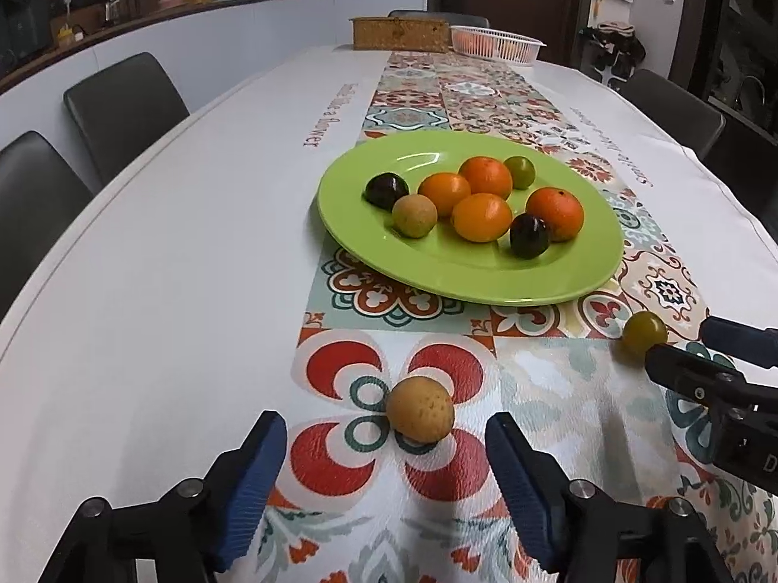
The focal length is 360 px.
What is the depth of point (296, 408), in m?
0.157
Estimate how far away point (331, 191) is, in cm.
23.2
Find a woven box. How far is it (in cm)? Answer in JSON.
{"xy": [400, 34], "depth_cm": 72.6}
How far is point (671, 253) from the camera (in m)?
0.236
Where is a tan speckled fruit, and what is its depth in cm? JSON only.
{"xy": [421, 408], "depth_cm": 13.4}
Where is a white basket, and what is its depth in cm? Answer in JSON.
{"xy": [500, 44], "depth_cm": 69.3}
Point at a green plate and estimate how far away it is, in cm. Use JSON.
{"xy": [585, 283], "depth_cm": 17.9}
